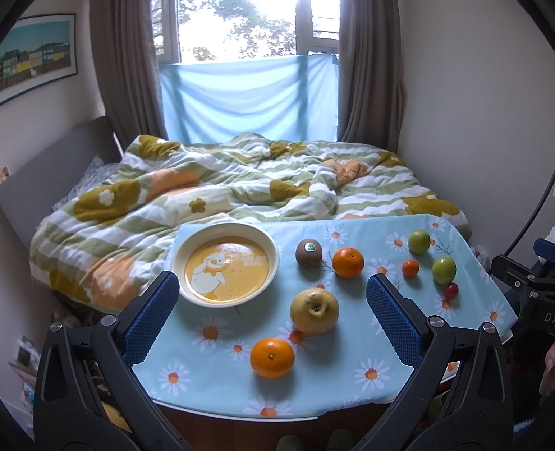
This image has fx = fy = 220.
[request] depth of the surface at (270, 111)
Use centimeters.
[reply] 145.6 centimeters
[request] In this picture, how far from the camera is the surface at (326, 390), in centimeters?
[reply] 23.8 centimeters
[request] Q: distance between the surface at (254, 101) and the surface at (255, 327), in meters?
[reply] 1.506 meters
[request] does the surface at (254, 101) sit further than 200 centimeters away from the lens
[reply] no
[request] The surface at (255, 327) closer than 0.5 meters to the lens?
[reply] yes
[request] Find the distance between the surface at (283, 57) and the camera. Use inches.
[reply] 47.2 inches
